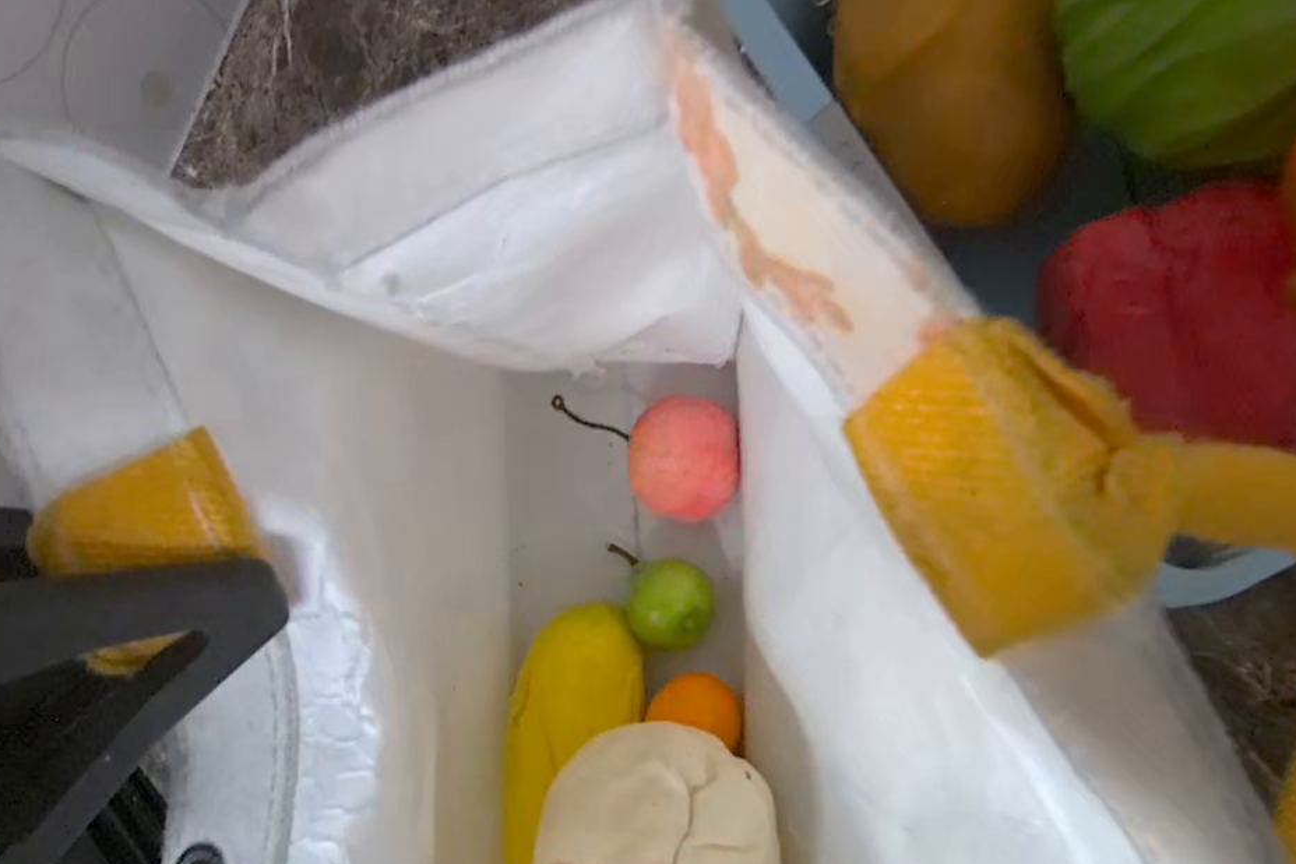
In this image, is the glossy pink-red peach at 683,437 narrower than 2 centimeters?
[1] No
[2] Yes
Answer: 1
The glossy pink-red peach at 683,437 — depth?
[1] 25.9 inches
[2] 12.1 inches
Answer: 2
